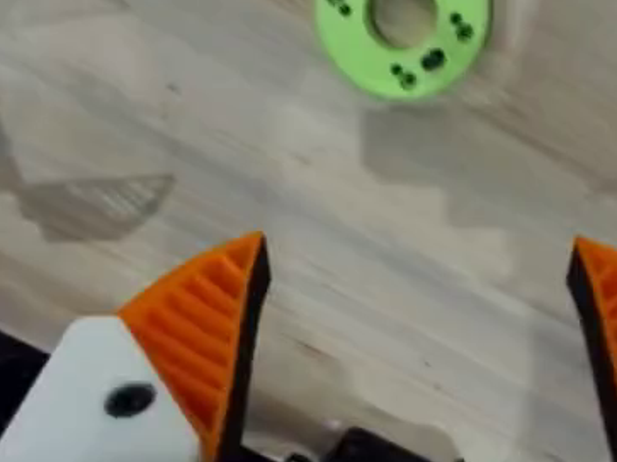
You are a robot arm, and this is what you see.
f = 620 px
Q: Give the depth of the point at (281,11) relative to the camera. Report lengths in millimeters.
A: 348
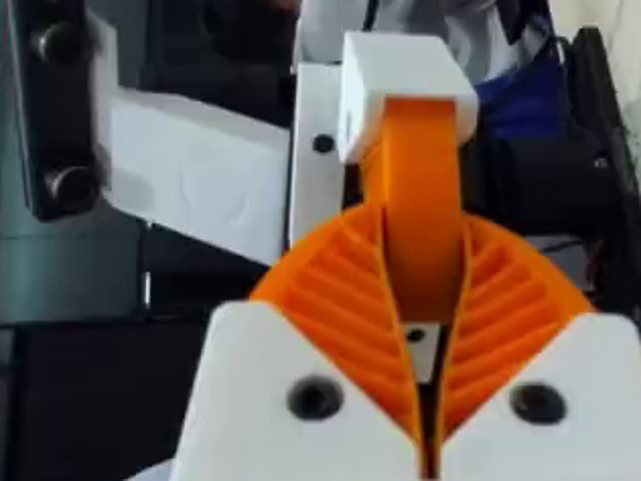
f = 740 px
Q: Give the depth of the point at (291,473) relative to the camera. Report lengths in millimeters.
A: 120
